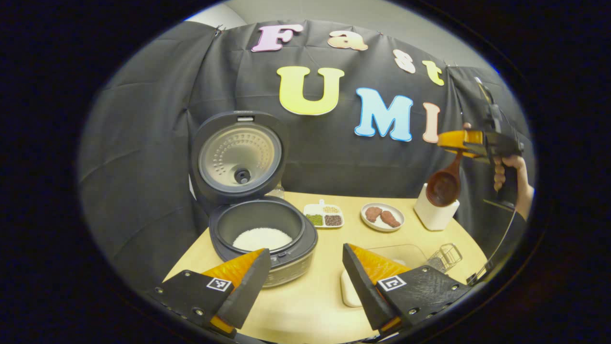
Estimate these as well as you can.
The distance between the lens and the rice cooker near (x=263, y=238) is 39.3 centimetres.
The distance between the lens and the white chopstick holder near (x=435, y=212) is 45.8 centimetres.
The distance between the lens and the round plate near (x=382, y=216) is 60.3 centimetres.
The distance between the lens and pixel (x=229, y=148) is 32.3 centimetres.
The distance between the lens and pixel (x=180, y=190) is 63.6 centimetres.
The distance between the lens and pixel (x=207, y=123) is 24.2 centimetres.
